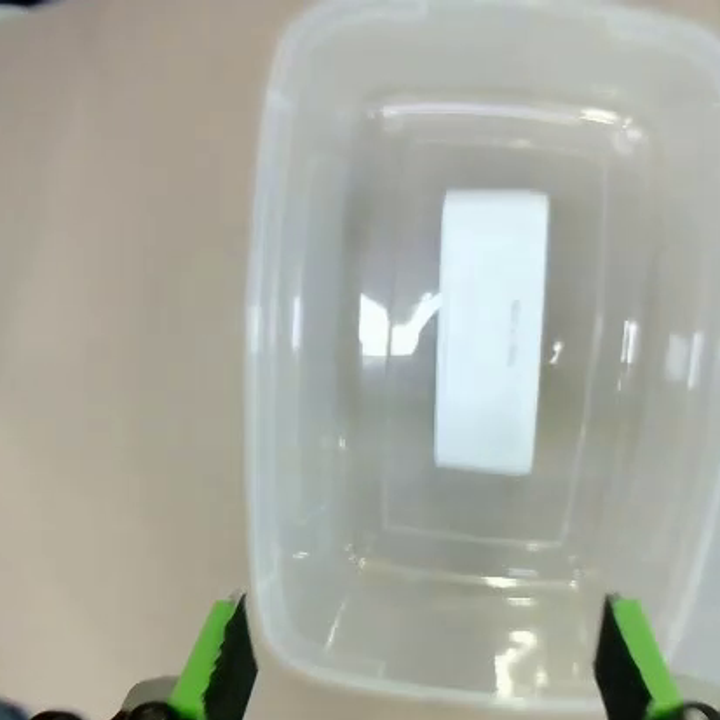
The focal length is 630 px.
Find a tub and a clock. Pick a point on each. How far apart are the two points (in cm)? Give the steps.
Tub: at (290, 436), depth ≈ 30.3 cm
Clock: at (494, 332), depth ≈ 28.0 cm
Offset across the image ≈ 10.6 cm
Depth offset = 30.3 - 28.0 = 2.3 cm
Distance = √(offset across the image² + depth offset²) = √(10.6² + 2.3²) = 10.8 cm
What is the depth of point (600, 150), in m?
0.316
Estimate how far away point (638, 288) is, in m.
0.332
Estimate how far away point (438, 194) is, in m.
0.336
